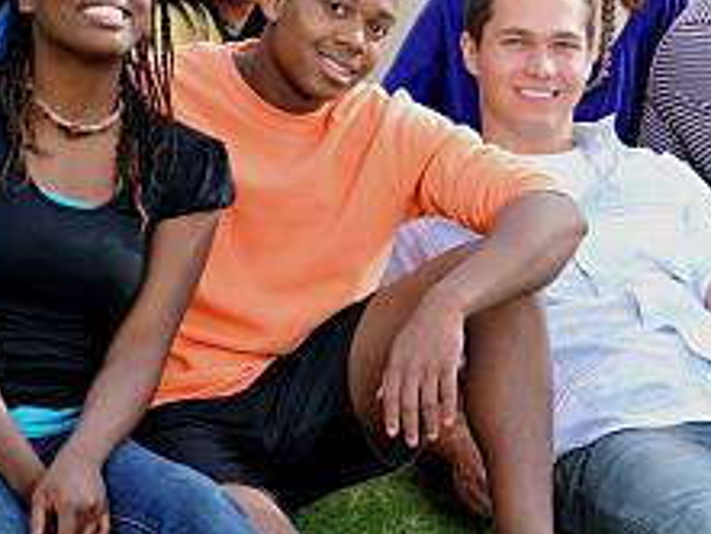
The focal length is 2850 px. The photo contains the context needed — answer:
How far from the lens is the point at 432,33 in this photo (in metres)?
5.99

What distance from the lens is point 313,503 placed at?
5.41m

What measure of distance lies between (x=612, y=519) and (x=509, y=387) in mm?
318

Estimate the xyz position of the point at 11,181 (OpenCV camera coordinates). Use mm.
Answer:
(-570, -142, 4796)

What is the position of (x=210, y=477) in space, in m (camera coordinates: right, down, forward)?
(-0.24, 0.36, 4.90)

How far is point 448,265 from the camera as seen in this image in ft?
16.1

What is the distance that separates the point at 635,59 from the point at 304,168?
1.32 m

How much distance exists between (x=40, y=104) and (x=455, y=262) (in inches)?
29.7

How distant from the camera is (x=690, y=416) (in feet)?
17.1

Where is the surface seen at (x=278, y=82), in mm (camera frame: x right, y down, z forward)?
(-139, -333, 5158)

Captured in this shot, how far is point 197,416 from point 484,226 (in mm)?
600

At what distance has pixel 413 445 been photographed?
493 cm

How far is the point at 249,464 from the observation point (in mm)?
5038

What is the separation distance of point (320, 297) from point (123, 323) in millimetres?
449

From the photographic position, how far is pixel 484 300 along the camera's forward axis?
4833 millimetres

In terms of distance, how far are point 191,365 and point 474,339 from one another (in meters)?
0.50

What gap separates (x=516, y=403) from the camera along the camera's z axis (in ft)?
16.2

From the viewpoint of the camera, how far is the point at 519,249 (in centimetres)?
488
